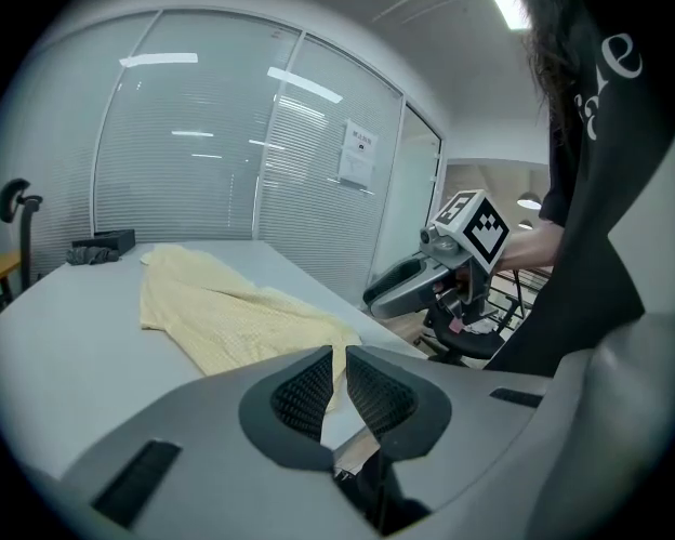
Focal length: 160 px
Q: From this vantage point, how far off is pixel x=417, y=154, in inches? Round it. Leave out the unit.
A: 58
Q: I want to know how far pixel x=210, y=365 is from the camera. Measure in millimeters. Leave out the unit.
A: 154
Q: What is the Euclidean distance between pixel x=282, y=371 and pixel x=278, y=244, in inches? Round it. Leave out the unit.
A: 42
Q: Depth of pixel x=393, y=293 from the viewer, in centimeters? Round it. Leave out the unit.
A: 18
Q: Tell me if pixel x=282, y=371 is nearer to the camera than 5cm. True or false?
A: false
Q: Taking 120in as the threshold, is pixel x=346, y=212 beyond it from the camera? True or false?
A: false
